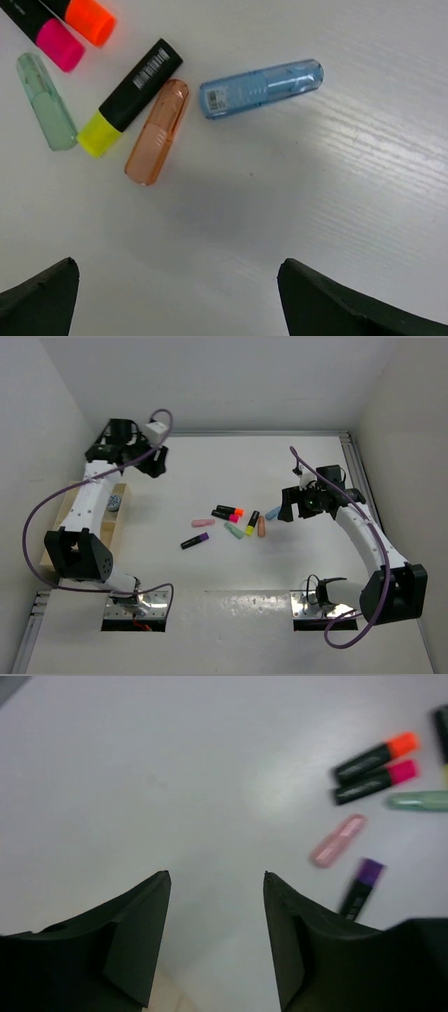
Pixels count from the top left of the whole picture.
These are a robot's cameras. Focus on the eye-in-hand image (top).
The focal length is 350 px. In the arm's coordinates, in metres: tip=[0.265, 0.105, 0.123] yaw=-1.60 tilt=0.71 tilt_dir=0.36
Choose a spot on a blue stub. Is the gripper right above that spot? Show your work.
Blue stub: at (261, 88)
Where the gripper would land: (233, 208)
Gap right in the picture ≈ 0.019 m
Gap up in the picture ≈ 0.087 m
Picture right, in the arm's axes = (cos(yaw), sin(yaw)) = (cos(-1.60), sin(-1.60)) = (-0.029, -1.000)
Picture up, in the arm's axes = (-sin(yaw), cos(yaw)) = (1.000, -0.029)
Move = gap right × picture right + gap up × picture up = 0.019 × (-0.029, -1.000) + 0.087 × (1.000, -0.029) = (0.086, -0.022) m
Target = tip + move = (0.265, 0.105) + (0.086, -0.022) = (0.351, 0.083) m
Length of the move = √(0.086² + (-0.022)²) = 0.089 m
Lined up (within 0.02 m)? 0.089 ≥ 0.02, so no
